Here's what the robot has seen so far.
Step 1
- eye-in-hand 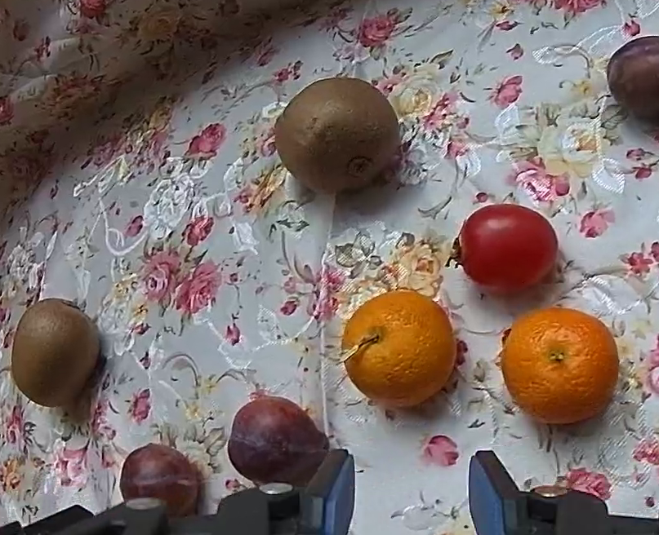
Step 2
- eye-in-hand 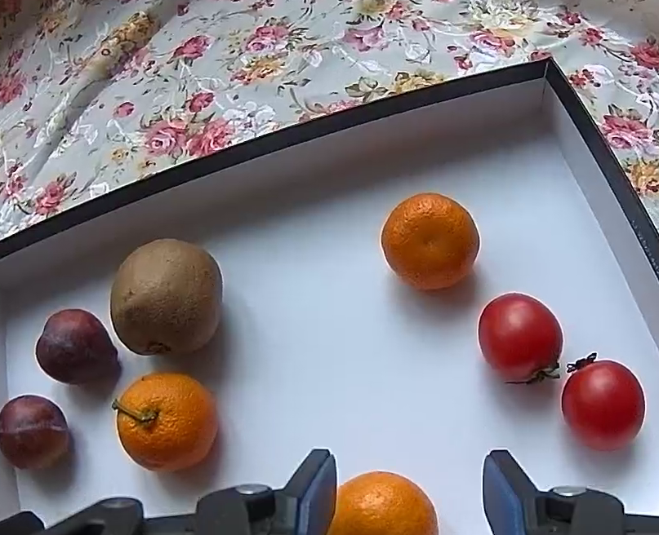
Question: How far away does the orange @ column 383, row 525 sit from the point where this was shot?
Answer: ~19.2 cm

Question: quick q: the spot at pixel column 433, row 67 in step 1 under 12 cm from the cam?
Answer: no

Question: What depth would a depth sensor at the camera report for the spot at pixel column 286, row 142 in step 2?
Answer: ~28.5 cm

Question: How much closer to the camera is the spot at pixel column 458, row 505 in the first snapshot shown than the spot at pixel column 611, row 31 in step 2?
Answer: 11.7 cm

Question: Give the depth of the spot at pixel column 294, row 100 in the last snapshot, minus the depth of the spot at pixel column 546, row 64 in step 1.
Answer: 8.6 cm

